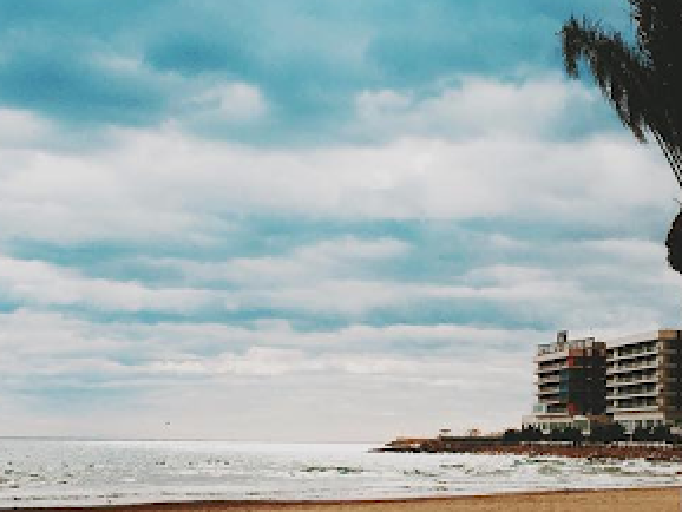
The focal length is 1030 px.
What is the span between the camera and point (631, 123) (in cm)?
1494

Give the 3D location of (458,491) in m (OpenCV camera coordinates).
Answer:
(5.77, 11.52, 49.12)

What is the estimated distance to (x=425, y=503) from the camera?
35823 mm

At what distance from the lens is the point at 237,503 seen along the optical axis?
38478mm

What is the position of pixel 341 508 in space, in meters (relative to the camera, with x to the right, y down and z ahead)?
(0.02, 8.44, 33.86)

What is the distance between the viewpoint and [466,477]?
70.6 meters

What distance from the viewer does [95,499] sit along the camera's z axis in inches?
1826

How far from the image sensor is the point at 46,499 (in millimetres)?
47005

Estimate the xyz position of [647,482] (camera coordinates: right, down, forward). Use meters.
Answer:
(18.59, 13.72, 60.19)

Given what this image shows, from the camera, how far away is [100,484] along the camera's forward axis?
61.7 m

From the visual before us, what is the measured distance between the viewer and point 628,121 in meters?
14.9

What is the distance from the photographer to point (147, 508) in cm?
3660
